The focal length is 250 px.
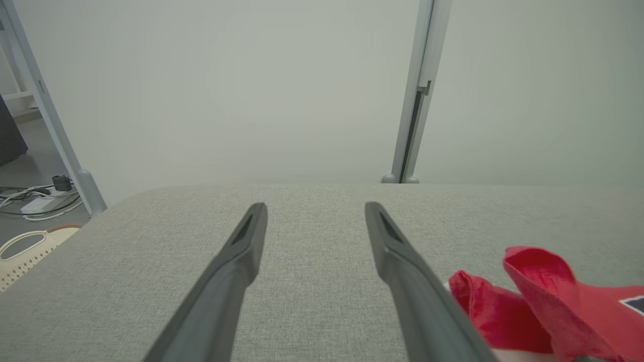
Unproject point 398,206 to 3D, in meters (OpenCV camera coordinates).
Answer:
(0.110, 0.020, 0.351)

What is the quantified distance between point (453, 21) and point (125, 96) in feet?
2.800

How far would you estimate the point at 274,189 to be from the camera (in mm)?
410

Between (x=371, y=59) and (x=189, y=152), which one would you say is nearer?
(x=371, y=59)

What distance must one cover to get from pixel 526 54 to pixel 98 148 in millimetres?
1204

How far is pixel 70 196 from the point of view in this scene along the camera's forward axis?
108.1 centimetres

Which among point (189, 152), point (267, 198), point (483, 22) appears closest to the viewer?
point (267, 198)

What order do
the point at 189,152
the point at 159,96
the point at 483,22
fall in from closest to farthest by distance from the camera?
the point at 483,22 → the point at 159,96 → the point at 189,152

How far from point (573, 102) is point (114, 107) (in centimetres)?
123.9

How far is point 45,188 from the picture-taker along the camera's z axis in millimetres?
1068

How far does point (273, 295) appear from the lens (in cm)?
21.9

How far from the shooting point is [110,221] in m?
0.338

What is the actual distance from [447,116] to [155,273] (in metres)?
0.704

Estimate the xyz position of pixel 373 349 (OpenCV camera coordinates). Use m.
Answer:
(0.038, 0.116, 0.179)

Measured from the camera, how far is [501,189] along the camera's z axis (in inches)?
16.31

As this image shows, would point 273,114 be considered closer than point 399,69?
No

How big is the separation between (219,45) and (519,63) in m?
0.731

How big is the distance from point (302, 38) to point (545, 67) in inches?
23.41

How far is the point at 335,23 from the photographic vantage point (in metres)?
0.563

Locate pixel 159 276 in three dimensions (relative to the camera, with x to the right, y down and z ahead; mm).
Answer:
(-160, 83, 240)

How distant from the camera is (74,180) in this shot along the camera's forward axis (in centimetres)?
78.2

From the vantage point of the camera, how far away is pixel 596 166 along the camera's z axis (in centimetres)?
68.7

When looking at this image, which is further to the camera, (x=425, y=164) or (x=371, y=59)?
(x=425, y=164)
